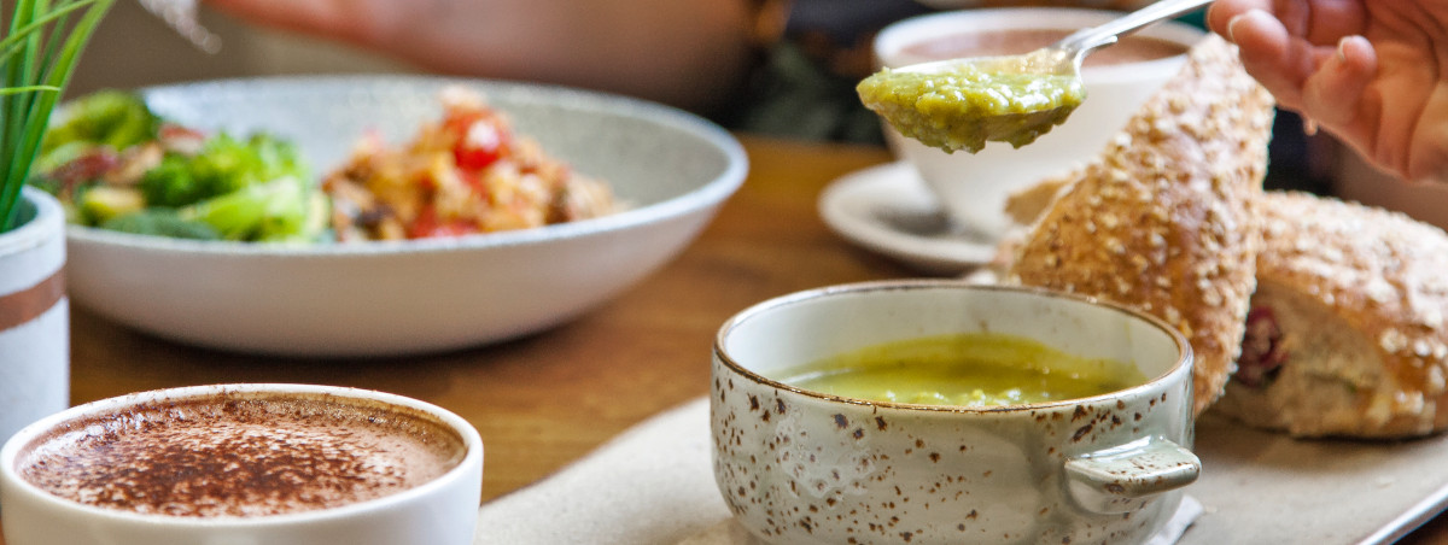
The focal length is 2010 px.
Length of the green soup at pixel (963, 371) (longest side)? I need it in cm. Approximately 9.2 centimetres.
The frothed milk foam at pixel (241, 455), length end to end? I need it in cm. Approximately 9.3 centimetres.
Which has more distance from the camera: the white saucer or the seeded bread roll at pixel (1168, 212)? The white saucer.
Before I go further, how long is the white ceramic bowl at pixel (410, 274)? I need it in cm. Approximately 19.9 centimetres.
